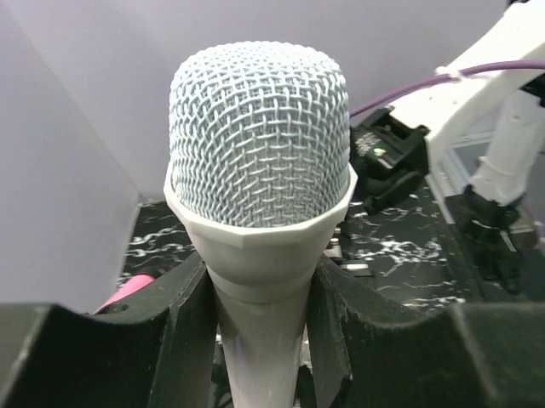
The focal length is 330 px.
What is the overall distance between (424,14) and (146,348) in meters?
0.744

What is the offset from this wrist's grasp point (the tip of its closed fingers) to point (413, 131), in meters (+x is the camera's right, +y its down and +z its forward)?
(0.141, -0.090, 0.165)

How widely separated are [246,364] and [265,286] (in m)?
0.047

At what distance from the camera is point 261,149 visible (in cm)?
7.3

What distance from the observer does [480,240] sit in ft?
2.064

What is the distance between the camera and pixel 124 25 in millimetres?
611

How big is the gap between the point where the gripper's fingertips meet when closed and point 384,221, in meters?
0.633

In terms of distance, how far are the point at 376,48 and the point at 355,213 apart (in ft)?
1.137

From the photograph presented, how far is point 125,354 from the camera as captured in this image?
0.167ft

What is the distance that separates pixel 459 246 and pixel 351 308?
0.686 meters

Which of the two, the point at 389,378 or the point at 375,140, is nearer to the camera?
the point at 389,378

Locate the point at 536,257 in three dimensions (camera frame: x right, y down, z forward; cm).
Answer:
(49.7, 9.4, 60.6)

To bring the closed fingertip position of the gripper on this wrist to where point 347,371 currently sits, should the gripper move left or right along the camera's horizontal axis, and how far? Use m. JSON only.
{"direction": "right", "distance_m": 0.018}

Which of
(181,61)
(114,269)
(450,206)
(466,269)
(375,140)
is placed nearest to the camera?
(375,140)

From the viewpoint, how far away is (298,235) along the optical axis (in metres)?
0.082

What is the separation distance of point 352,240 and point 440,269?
17.4 centimetres

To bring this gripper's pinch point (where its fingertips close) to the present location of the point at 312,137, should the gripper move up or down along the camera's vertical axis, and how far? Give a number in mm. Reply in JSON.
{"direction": "up", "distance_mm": 34}

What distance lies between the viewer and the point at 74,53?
2.119 ft

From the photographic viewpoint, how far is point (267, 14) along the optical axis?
0.605 metres

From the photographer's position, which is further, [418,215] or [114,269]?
[114,269]

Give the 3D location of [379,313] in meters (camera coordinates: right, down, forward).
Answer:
(0.024, 0.022, 0.070)

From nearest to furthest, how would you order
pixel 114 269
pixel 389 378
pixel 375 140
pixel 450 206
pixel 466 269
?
pixel 389 378 → pixel 375 140 → pixel 466 269 → pixel 450 206 → pixel 114 269

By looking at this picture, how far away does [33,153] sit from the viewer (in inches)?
23.85

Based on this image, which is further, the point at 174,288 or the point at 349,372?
the point at 174,288

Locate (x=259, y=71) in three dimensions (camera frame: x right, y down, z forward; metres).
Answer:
(-0.002, -0.030, 0.073)

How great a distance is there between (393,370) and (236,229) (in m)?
0.045

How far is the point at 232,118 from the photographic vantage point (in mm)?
72
